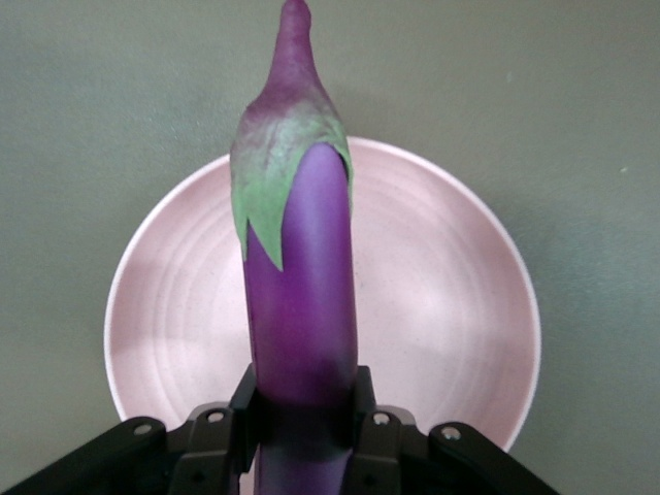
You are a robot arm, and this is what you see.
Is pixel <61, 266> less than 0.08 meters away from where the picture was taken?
No
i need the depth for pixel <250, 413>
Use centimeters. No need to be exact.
13 centimeters
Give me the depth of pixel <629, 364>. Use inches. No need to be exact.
8 inches
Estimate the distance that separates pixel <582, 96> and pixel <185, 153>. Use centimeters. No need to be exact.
19 centimeters
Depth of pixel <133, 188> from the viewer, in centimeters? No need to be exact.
20 centimeters
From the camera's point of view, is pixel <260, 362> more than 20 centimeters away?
No
